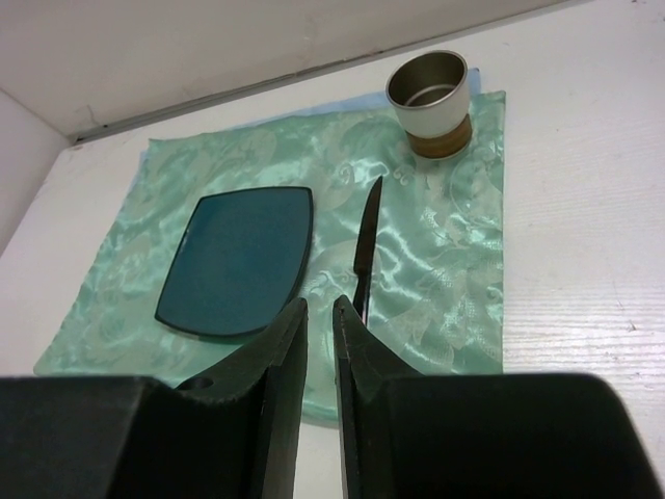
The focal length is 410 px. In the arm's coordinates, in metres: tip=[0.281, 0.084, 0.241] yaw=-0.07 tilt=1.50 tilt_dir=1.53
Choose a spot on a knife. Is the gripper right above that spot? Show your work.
Knife: at (366, 251)
Where the gripper would land: (442, 426)
Offset right in the picture ≈ -0.048 m
Offset up in the picture ≈ 0.169 m
Picture right, in the arm's axes = (cos(yaw), sin(yaw)) = (cos(-0.07), sin(-0.07)) = (0.998, -0.070)
Picture up, in the arm's axes = (-sin(yaw), cos(yaw)) = (0.070, 0.998)
Move = offset right × picture right + offset up × picture up = -0.048 × (0.998, -0.070) + 0.169 × (0.070, 0.998) = (-0.036, 0.172) m
Target = tip + move = (0.281, 0.084) + (-0.036, 0.172) = (0.245, 0.256) m
Distance to move = √((-0.036)² + 0.172²) = 0.176 m
Lined up (within 0.02 m)? 0.176 ≥ 0.02, so no
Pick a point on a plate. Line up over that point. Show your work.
Plate: at (240, 261)
Where the gripper would land: (442, 426)
Offset right in the picture ≈ -0.187 m
Offset up in the picture ≈ 0.184 m
Picture right, in the arm's axes = (cos(yaw), sin(yaw)) = (cos(-0.07), sin(-0.07)) = (0.998, -0.070)
Picture up, in the arm's axes = (-sin(yaw), cos(yaw)) = (0.070, 0.998)
Move = offset right × picture right + offset up × picture up = -0.187 × (0.998, -0.070) + 0.184 × (0.070, 0.998) = (-0.174, 0.197) m
Target = tip + move = (0.281, 0.084) + (-0.174, 0.197) = (0.107, 0.281) m
Distance to move = √((-0.174)² + 0.197²) = 0.263 m
Lined up before moving (within 0.02 m)? 0.263 ≥ 0.02, so no
